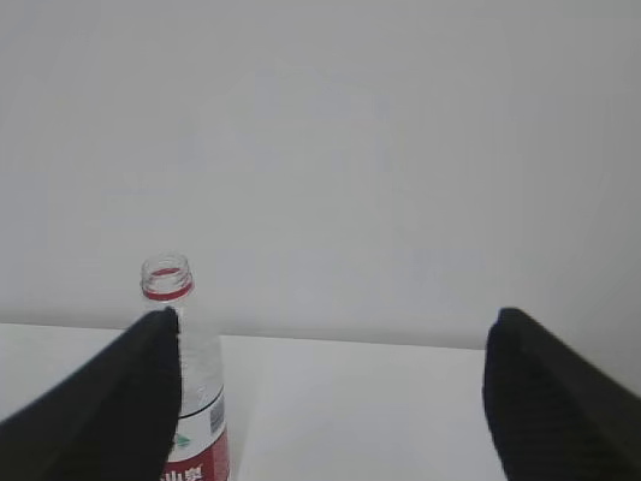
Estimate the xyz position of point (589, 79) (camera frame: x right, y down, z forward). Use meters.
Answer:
(0.240, -0.143, 0.517)

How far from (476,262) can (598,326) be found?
0.158m

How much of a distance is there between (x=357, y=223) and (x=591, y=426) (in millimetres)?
536

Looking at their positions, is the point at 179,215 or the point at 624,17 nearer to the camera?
the point at 624,17

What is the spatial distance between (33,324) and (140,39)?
38.1 cm

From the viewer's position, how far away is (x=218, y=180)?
60.2 centimetres

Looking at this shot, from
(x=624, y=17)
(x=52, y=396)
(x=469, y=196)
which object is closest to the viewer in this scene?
(x=52, y=396)

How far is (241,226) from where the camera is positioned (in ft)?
2.058

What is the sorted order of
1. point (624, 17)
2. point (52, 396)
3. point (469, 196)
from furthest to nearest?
point (469, 196)
point (624, 17)
point (52, 396)

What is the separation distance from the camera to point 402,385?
1.987 ft

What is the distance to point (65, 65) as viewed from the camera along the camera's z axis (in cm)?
55.0

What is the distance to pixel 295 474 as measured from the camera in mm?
514

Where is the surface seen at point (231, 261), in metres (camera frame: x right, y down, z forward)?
(-0.098, 0.023, 0.652)

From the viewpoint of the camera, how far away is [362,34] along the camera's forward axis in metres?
0.513

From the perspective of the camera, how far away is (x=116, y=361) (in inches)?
3.78

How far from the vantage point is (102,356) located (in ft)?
0.323

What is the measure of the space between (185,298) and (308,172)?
0.241 meters

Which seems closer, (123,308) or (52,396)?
(52,396)

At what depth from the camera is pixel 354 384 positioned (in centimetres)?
60.6

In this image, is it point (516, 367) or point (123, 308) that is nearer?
point (516, 367)

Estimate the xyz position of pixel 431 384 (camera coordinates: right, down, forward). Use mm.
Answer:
(113, 146, 608)

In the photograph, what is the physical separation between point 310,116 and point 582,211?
28.6cm

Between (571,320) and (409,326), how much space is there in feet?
0.579
